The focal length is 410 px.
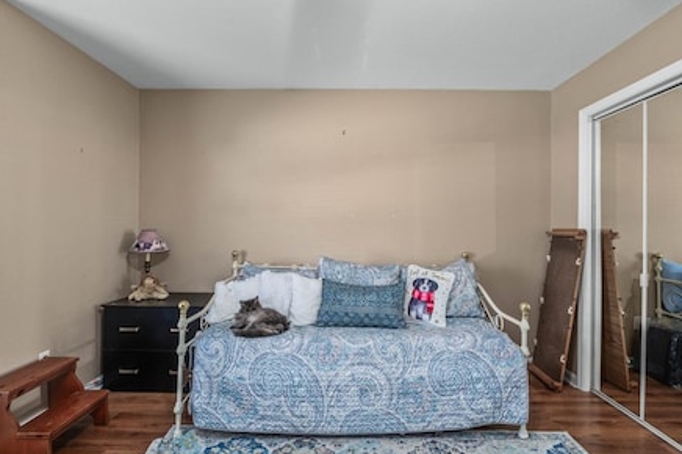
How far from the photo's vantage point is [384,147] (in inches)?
146

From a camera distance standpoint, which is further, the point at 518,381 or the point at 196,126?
the point at 196,126

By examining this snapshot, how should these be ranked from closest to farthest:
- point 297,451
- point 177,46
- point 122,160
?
point 297,451, point 177,46, point 122,160

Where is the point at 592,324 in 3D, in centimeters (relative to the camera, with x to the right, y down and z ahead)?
(197, 76, 309)

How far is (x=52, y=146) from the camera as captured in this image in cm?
280

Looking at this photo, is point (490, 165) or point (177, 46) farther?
point (490, 165)

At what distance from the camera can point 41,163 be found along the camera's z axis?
2704 millimetres

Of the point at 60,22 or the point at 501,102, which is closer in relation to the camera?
the point at 60,22

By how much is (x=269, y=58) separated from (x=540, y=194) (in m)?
2.64

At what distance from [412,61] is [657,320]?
7.96 feet

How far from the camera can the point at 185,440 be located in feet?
8.19

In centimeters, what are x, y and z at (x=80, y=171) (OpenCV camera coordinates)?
(-191, -41, 307)

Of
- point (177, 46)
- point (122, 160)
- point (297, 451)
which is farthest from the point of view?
point (122, 160)

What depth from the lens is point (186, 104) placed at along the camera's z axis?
3832 mm

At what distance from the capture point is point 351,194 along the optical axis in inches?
147

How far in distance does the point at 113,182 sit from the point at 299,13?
2.15m

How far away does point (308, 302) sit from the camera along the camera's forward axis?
9.83 feet

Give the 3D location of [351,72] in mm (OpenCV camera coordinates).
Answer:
(91, -1270, 3338)

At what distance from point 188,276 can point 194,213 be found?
0.58 m

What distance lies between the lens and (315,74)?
133 inches

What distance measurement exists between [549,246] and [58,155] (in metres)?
3.95

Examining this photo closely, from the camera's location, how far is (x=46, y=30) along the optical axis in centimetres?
274

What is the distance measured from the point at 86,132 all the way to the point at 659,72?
3.91 meters
